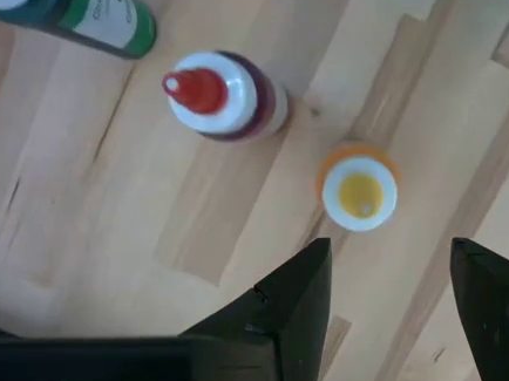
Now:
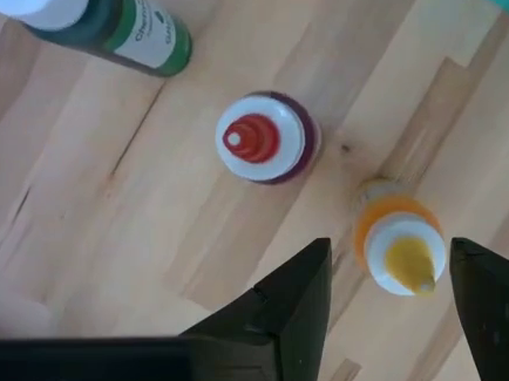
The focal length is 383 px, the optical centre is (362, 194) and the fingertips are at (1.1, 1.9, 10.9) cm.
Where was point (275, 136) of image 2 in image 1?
[221, 87]
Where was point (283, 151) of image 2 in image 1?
[233, 103]
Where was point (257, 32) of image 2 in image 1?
[216, 6]
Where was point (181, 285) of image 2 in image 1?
[171, 258]
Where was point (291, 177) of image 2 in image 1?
[252, 133]
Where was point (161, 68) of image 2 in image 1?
[126, 48]
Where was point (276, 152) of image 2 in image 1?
[225, 104]
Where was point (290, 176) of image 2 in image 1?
[250, 131]
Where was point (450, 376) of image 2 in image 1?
[439, 324]
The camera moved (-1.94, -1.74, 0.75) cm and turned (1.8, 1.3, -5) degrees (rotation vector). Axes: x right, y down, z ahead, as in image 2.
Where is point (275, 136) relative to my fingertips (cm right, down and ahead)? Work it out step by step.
Match in image 1: (221, 87)
Lens distortion: small
Without the rotation = (221, 87) rotated by (-1.8, -1.3, 5) degrees = (222, 87)
Shift in x = 222 - 275 = -53 px
Pixels from centre = 222 - 362 = -140 px
Depth = (focal length * move right - pixels from centre * move ahead) / shift = (383 * (-1.94) - (-140) * 0.75) / (-53) = (-743.02 - (-105)) / (-53) = -638.02 / (-53) = 12.0 cm
Right of the camera = (x - centre x) * depth / focal length = (275 - 362) * 12.0 / 383 = -2.7 cm
Down from the camera = (y - centre y) * depth / focal length = (136 - 194) * 12.0 / 383 = -1.8 cm
Offset = (right, down, depth) - fingertips = (-2.7, -1.8, 12.0) - (1.1, 1.9, 10.9) = (-3.8, -3.7, 1.1) cm
Would closing now pinch that exact spot? no
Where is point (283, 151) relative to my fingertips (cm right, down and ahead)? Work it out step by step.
Match in image 1: (233, 103)
Lens distortion: small
Without the rotation = (233, 103) rotated by (-1.8, -1.3, 5) degrees = (232, 104)
Shift in x = 232 - 283 = -51 px
Pixels from centre = 232 - 362 = -130 px
Depth = (focal length * move right - pixels from centre * move ahead) / shift = (383 * (-1.94) - (-130) * 0.75) / (-51) = (-743.02 - (-97.5)) / (-51) = -645.52 / (-51) = 12.7 cm
Right of the camera = (x - centre x) * depth / focal length = (283 - 362) * 12.7 / 383 = -2.6 cm
Down from the camera = (y - centre y) * depth / focal length = (151 - 194) * 12.7 / 383 = -1.4 cm
Offset = (right, down, depth) - fingertips = (-2.6, -1.4, 12.7) - (1.1, 1.9, 10.9) = (-3.7, -3.3, 1.8) cm
Would closing now pinch that exact spot? no
